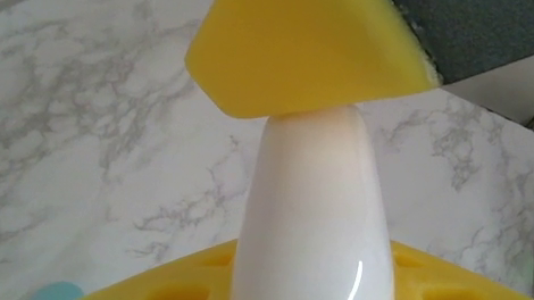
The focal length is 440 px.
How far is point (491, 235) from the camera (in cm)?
48.8
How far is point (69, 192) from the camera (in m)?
0.41
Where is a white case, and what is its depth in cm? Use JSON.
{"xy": [309, 265], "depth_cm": 5.7}
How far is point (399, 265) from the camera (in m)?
0.07
